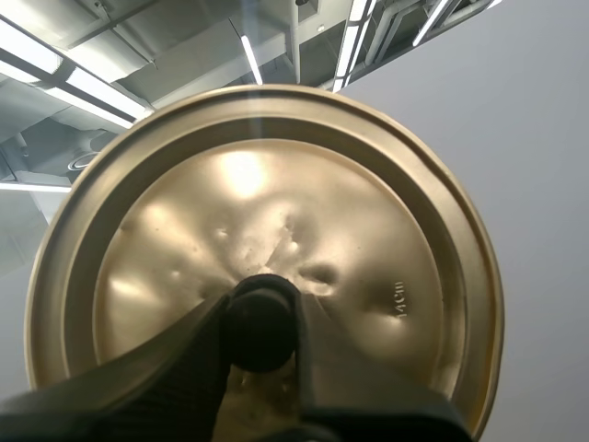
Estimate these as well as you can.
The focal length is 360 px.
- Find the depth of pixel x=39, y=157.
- About 145.0 cm
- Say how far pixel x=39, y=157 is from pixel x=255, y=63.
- About 96.6 cm
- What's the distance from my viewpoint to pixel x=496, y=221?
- About 33.8 cm
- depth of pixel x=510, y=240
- About 33.8 cm
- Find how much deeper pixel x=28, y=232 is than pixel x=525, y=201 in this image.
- About 124.9 cm
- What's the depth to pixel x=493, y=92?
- About 33.9 cm
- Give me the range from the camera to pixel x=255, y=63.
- About 150.8 cm
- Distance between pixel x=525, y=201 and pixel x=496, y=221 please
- About 3.4 cm
